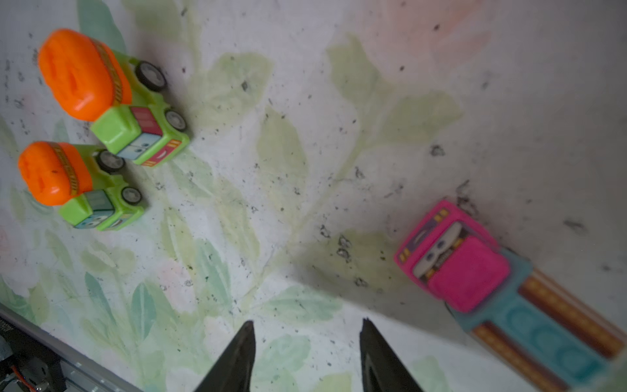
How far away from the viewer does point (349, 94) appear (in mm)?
88

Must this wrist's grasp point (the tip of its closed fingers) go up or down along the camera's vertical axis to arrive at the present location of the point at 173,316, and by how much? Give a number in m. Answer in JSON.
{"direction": "down", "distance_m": 0.024}

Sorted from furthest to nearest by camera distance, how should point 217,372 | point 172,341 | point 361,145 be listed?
point 172,341 → point 361,145 → point 217,372

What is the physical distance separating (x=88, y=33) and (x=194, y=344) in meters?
0.19

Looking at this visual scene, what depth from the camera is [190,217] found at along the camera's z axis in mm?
132

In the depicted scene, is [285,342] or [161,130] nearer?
[161,130]

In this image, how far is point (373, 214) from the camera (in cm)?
9.7

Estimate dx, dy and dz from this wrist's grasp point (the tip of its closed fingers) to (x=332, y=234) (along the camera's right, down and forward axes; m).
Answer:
(0.013, -0.038, 0.011)

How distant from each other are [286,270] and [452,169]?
8.8cm

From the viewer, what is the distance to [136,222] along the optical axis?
14.8 centimetres

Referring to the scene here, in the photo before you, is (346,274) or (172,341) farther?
(172,341)

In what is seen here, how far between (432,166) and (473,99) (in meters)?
0.02

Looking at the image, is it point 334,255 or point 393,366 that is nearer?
point 393,366

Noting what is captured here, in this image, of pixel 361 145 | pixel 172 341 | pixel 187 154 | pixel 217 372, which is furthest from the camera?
pixel 172 341

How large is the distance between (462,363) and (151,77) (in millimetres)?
194

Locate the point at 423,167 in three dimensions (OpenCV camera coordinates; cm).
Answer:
(4.5, -1.5, 8.6)

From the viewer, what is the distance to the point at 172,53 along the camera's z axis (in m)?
0.11

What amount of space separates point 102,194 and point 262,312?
0.361ft

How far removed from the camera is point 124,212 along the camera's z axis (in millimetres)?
128

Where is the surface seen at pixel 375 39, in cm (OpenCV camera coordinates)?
(2.5, -5.8, 8.1)

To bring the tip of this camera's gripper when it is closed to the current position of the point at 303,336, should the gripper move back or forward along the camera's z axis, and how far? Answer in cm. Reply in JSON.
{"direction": "forward", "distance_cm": 3.2}

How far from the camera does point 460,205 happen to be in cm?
8.5

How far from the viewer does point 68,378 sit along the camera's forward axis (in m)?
0.25

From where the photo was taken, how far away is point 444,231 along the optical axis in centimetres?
7.6

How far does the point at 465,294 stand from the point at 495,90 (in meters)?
0.06

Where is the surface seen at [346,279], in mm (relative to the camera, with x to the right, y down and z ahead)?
(19, 33, 109)

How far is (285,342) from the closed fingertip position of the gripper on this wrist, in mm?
46
